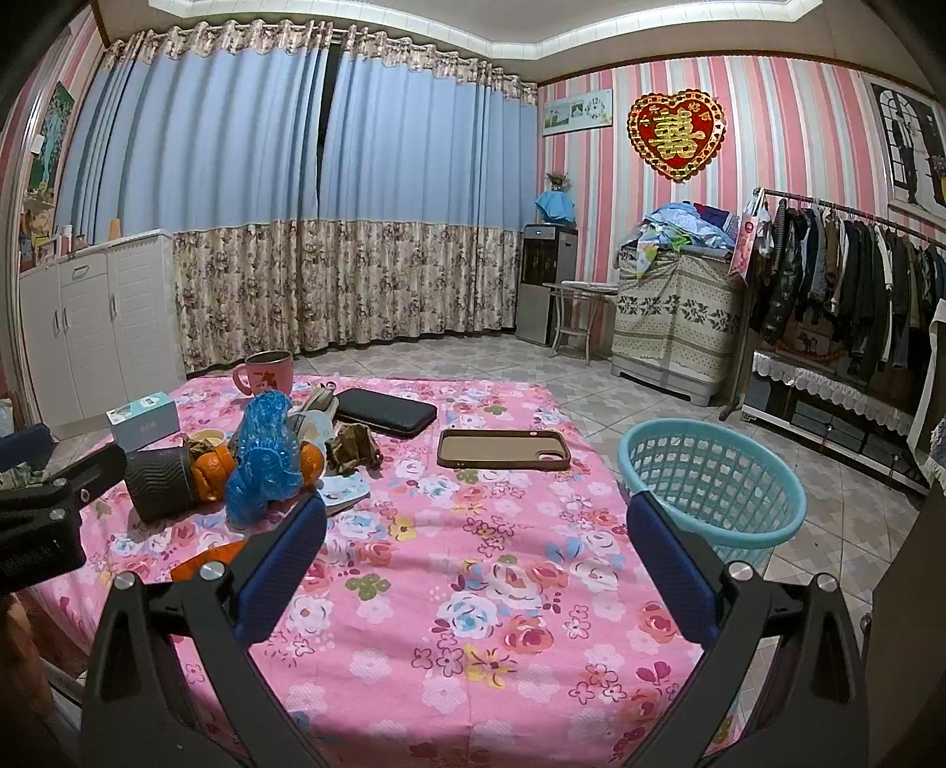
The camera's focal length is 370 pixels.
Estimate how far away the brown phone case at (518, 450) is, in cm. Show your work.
Actual size ≈ 15.5 cm
Opposite edges: (437, 449), (569, 451)
Size in pixels = sqrt((569 - 437)^2 + (451 - 449)^2) = 132 px
Depth = focal length * actual size / size in pixels = 370 * 15.5 / 132 = 43.4 cm
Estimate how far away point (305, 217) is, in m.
2.017
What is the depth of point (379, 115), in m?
2.047
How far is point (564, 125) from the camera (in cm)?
260.2
